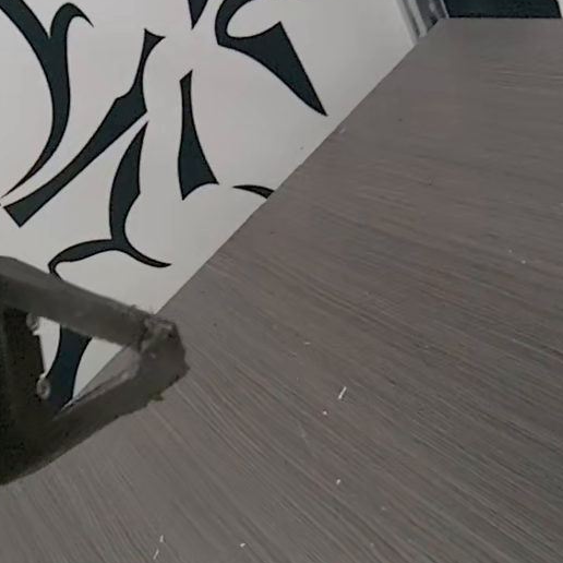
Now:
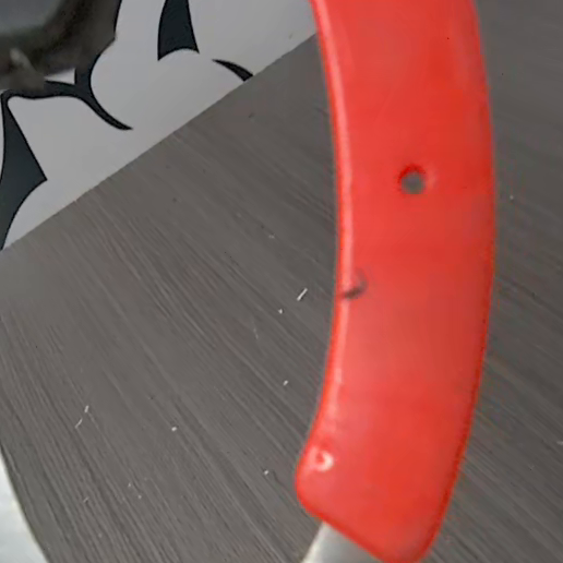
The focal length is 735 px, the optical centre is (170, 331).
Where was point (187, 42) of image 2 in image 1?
[206, 177]
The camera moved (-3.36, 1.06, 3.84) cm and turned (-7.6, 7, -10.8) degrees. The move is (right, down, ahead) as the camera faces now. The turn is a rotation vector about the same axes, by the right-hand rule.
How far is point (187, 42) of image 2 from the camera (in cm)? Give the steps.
In image 1: (206, 177)
Lens distortion: small, but non-square pixels can throw off triangulation
Depth by eye ≈ 70.6 cm
